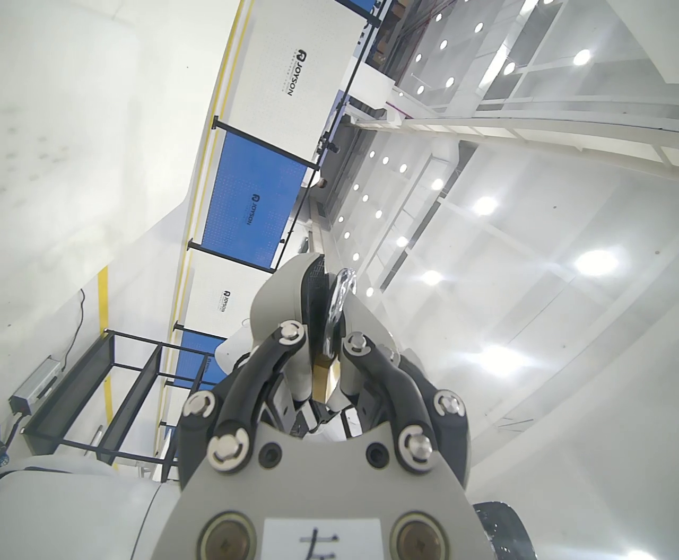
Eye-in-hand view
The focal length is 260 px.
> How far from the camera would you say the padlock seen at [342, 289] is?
12 centimetres
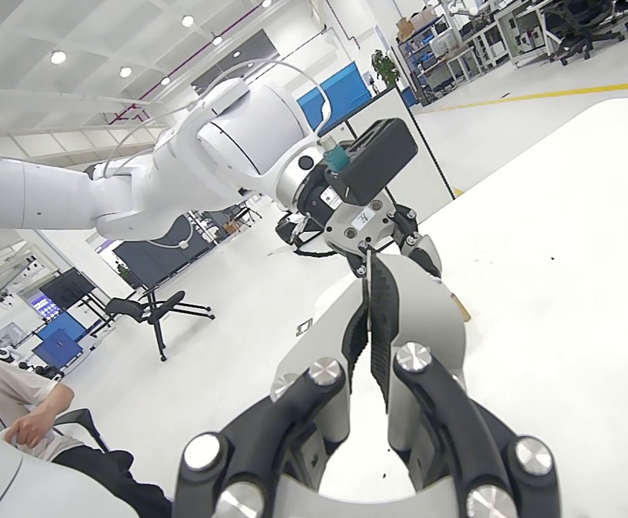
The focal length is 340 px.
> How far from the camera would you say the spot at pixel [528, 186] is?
44 centimetres
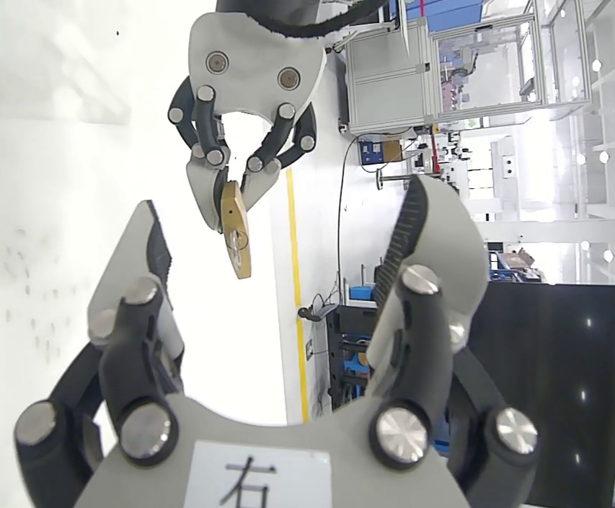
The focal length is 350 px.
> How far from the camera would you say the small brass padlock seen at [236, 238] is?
18 centimetres
